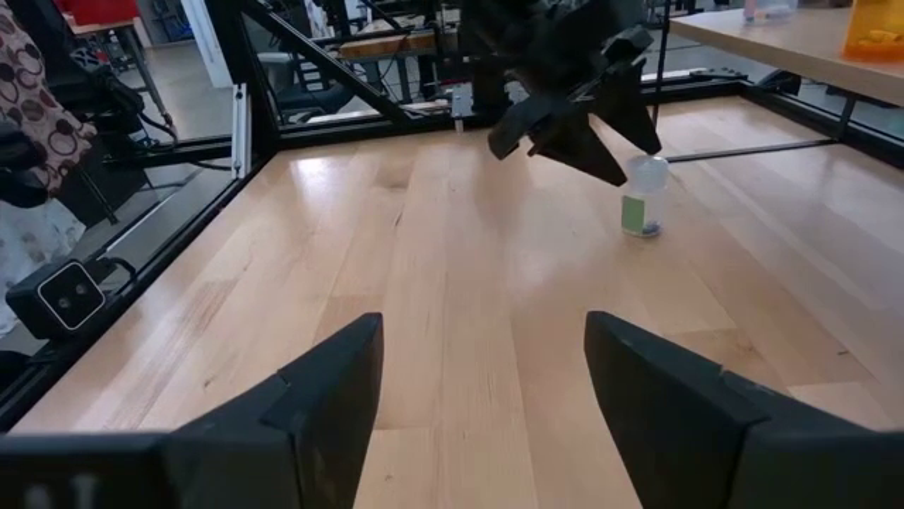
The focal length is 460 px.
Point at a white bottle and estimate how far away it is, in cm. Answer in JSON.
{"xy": [647, 168], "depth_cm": 36.3}
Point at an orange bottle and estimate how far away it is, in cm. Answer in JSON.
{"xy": [873, 44], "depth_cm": 23.0}
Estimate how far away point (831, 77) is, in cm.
23.9
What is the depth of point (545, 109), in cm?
35.0
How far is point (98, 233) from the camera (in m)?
2.43
